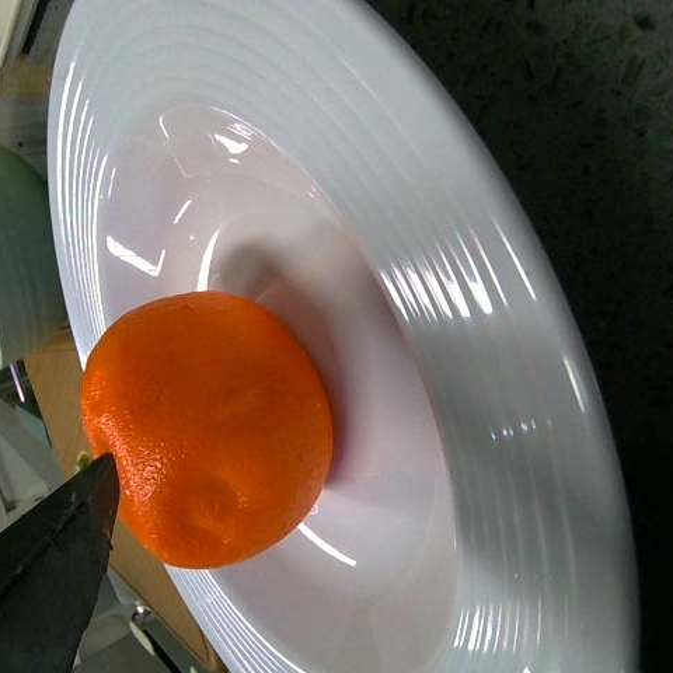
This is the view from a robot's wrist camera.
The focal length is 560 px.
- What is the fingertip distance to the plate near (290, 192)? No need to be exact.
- 6 cm.
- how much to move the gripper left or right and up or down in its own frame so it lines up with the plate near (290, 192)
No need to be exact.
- 1 cm to the left and 4 cm up.
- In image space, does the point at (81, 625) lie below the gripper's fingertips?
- Yes.
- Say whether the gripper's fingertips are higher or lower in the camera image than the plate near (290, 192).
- Lower.
